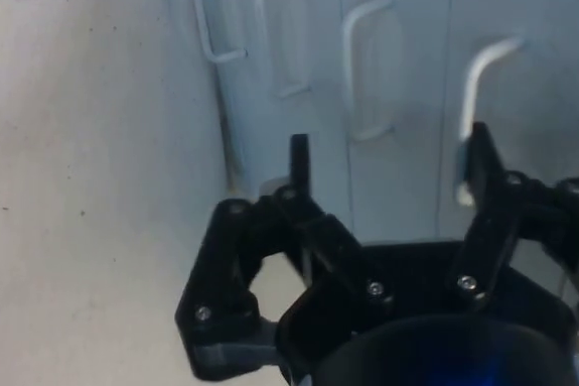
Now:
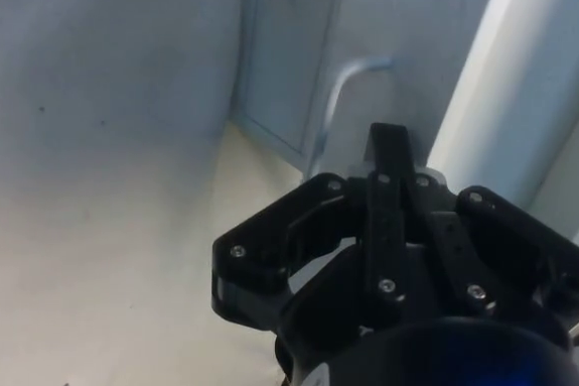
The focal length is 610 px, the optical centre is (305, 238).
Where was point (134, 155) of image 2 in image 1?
[130, 240]
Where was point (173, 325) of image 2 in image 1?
out of view
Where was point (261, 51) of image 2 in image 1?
[240, 117]
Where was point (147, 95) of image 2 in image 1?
[126, 179]
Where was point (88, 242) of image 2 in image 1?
[102, 330]
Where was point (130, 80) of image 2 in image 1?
[100, 167]
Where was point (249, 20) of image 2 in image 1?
[224, 86]
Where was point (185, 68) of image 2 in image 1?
[164, 146]
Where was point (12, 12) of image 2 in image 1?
out of view
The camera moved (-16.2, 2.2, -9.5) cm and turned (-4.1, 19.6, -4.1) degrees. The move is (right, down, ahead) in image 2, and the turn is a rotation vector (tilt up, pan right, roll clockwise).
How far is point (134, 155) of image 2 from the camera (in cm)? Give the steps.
In image 1: (130, 240)
Lens distortion: small
Without the rotation = (130, 240) rotated by (4.1, -19.6, 4.1) degrees = (-131, 169)
Shift in x = -131 - 134 = -265 px
Pixels from centre = -131 - 305 = -436 px
Depth = (focal length × move right - pixels from centre × move ahead) / shift = (610 × (-16.2) - (-436) × (-9.5)) / (-265) = (-9882 - 4142) / (-265) = -14024 / (-265) = 52.9 cm
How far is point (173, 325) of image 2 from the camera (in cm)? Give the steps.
In image 1: out of view, so can't triangulate
Depth by eye ≈ 74.0 cm
